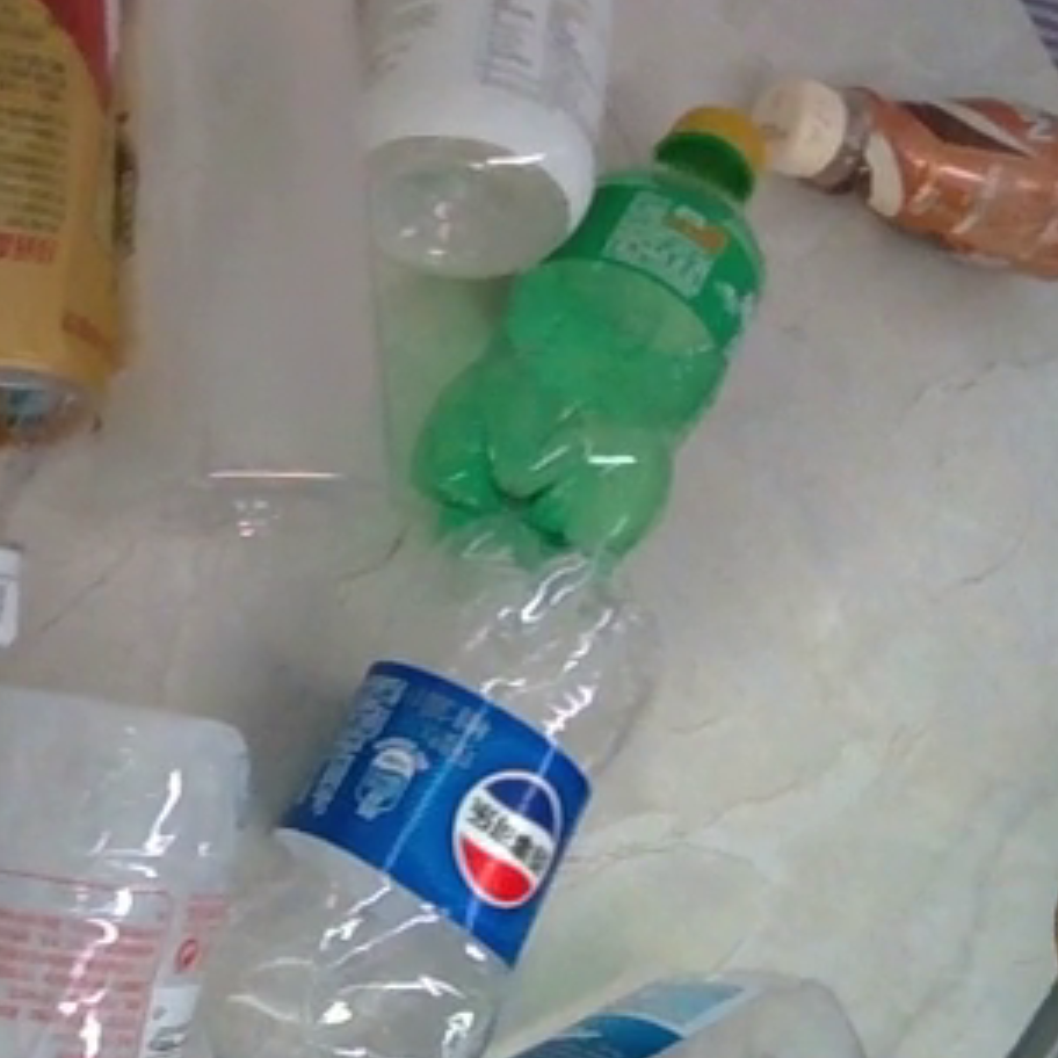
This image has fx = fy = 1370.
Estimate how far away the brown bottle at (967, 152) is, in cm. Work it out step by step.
Actual size ≈ 5.1 cm
Edges: (942, 244), (982, 100)
Size in the image = √((982 - 942)² + (244 - 100)²) = 149 px
Distance from the camera = focal length × actual size / size in the image = 1370 × 5.1 / 149 = 46.9 cm
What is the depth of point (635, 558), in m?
0.393
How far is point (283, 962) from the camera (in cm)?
26.6
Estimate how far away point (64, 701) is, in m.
0.238
